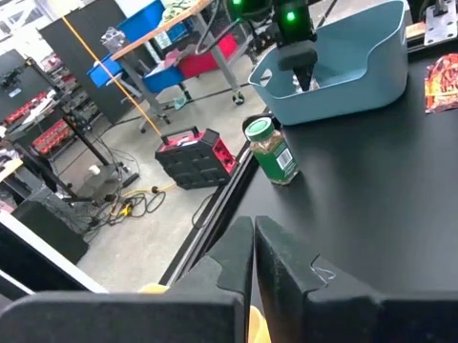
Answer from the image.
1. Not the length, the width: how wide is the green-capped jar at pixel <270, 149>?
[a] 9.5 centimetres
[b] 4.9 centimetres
[b]
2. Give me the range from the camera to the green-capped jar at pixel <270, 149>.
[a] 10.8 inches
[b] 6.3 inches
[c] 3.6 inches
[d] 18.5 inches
[d]
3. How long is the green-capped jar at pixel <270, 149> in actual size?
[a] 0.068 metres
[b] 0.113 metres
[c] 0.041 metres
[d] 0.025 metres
[b]
